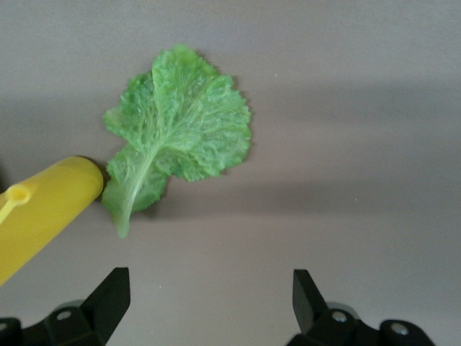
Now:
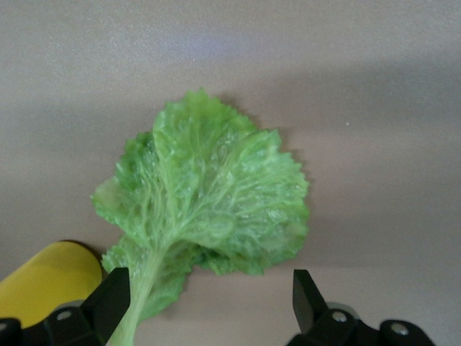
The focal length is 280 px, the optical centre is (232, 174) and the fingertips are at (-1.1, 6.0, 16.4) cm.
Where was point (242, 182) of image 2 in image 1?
[207, 109]
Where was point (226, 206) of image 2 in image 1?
[197, 125]
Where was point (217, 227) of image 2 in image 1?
[190, 138]
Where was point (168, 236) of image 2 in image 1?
[157, 143]
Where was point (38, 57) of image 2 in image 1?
[68, 14]
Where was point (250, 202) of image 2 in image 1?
[212, 124]
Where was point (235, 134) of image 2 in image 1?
[204, 78]
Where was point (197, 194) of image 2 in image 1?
[177, 116]
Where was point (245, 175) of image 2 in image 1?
[210, 104]
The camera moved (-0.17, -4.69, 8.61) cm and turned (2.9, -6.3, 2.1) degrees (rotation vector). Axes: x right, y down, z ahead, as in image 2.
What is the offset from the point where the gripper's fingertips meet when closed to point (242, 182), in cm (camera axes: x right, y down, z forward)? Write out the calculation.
Same point in image 1: (207, 109)
Lens distortion: small
With the camera's turn undone = (207, 109) rotated by (-2.9, 6.3, -2.1) degrees = (236, 124)
Shift in y = 124 - 182 = -58 px
Pixels from centre = 124 - 174 = -50 px
Depth = (focal length * move down - pixels from centre * move ahead) / shift = (280 * (-4.69) - (-50) * 8.61) / (-58) = (-1313.2 - (-430.5)) / (-58) = -882.7 / (-58) = 15.2 cm
Right of the camera = (x - centre x) * depth / focal length = (242 - 232) * 15.2 / 280 = 0.5 cm
Down from the camera = (y - centre y) * depth / focal length = (182 - 174) * 15.2 / 280 = 0.4 cm
Offset = (right, down, depth) - fingertips = (0.5, 0.4, 15.2) - (-1.1, 6.0, 16.4) = (1.6, -5.6, -1.2) cm
If I closed now, would that point be between the fingertips? no
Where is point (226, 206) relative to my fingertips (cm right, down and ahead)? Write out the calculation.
Same point in image 1: (197, 125)
Lens distortion: small
With the camera's turn undone = (197, 125) rotated by (-2.9, 6.3, -2.1) degrees = (227, 141)
Shift in y = 141 - 206 = -65 px
Pixels from centre = 141 - 174 = -33 px
Depth = (focal length * move down - pixels from centre * move ahead) / shift = (280 * (-4.69) - (-33) * 8.61) / (-65) = (-1313.2 - (-284.13)) / (-65) = -1029.07 / (-65) = 15.8 cm
Right of the camera = (x - centre x) * depth / focal length = (226 - 232) * 15.8 / 280 = -0.3 cm
Down from the camera = (y - centre y) * depth / focal length = (206 - 174) * 15.8 / 280 = 1.8 cm
Offset = (right, down, depth) - fingertips = (-0.3, 1.8, 15.8) - (-1.1, 6.0, 16.4) = (0.8, -4.2, -0.6) cm
If I closed now, would that point be between the fingertips? no
